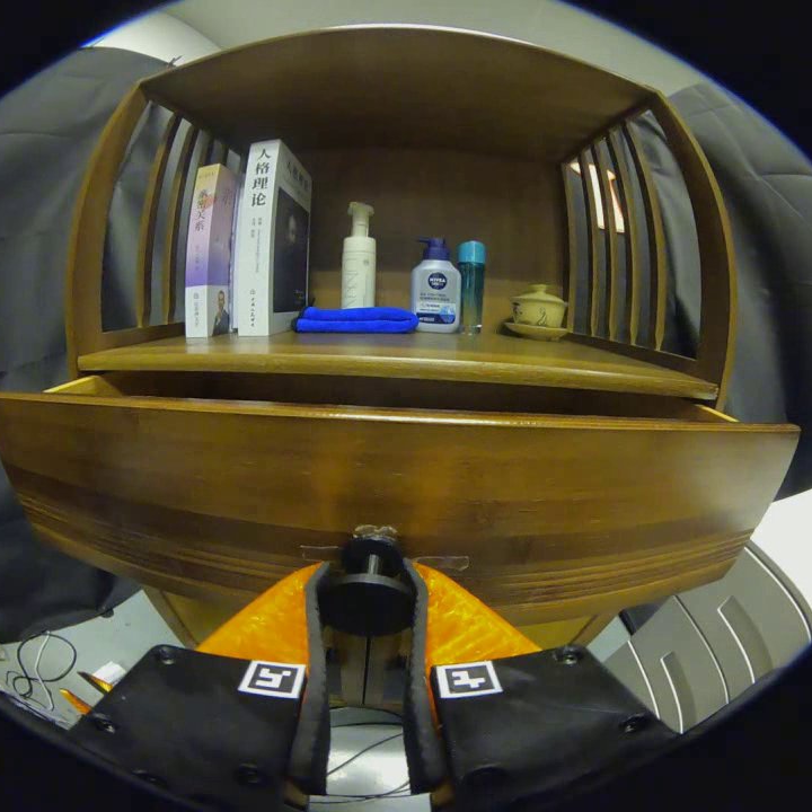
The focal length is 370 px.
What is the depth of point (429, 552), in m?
0.158
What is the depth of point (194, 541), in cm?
16.5
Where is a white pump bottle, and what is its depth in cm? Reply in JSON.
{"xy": [358, 255], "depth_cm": 41.7}
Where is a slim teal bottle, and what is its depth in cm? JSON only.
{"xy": [468, 252], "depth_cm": 40.8}
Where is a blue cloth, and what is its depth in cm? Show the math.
Position in the image: (358, 319)
Endpoints: (298, 319), (417, 320)
Size in pixels = √((417 - 298)² + (320 - 319)²) = 119 px
True size ≈ 13.2 cm
Depth = focal length · true size / size in pixels = 370 · 13.2 / 119 = 41.0 cm
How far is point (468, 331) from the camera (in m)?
0.448
